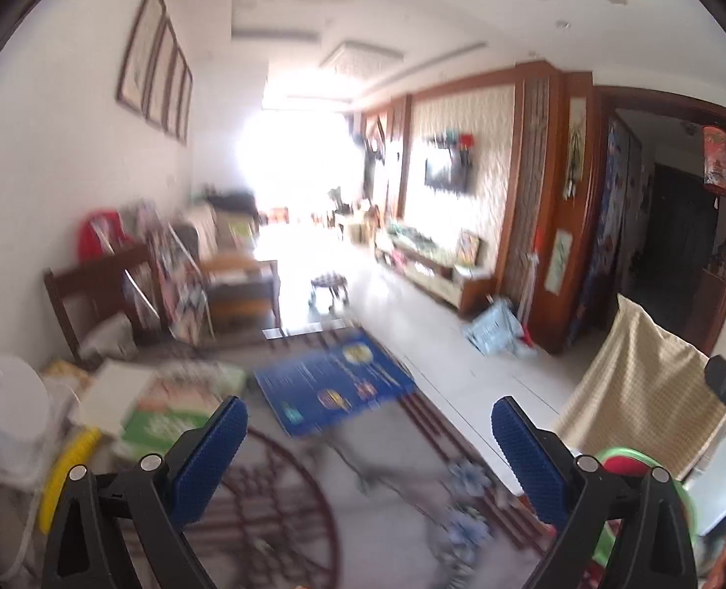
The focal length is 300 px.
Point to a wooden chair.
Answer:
[98, 294]

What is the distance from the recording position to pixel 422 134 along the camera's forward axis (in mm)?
3437

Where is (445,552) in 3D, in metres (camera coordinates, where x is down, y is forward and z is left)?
(0.298, 0.249, -0.095)

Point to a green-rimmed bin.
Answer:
(627, 455)

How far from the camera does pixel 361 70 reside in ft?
9.342

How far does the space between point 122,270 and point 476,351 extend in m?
2.169

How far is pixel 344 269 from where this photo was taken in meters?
3.702

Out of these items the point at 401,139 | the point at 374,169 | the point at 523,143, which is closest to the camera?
the point at 523,143

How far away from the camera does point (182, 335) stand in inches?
43.44

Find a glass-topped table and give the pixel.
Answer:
[384, 565]

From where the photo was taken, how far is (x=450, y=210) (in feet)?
10.403

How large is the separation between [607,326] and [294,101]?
5262 millimetres

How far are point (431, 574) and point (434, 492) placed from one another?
4.90 inches

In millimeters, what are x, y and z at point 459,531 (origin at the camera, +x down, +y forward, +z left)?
(289, 276, -118)

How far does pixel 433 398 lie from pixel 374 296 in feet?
4.970

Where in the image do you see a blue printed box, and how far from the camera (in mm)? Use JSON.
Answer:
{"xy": [335, 387], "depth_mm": 526}

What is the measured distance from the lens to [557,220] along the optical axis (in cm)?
194.8

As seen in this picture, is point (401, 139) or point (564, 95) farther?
point (401, 139)

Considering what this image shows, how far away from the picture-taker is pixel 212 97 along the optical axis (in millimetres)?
2496

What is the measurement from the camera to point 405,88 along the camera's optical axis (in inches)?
130.44
